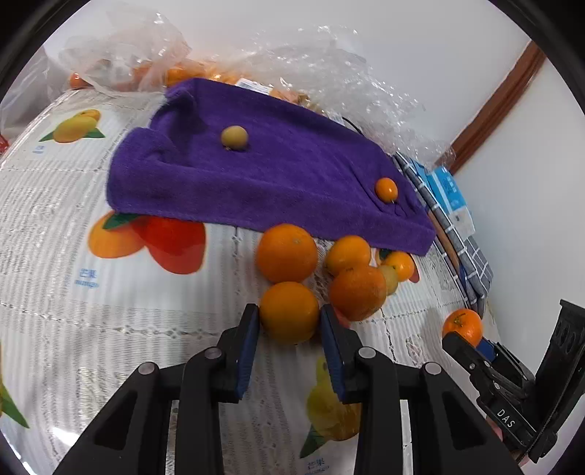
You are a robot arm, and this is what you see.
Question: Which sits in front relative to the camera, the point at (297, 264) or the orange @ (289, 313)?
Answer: the orange @ (289, 313)

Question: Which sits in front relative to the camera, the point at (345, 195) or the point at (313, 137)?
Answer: the point at (345, 195)

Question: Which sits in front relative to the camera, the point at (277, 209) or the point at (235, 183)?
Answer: the point at (235, 183)

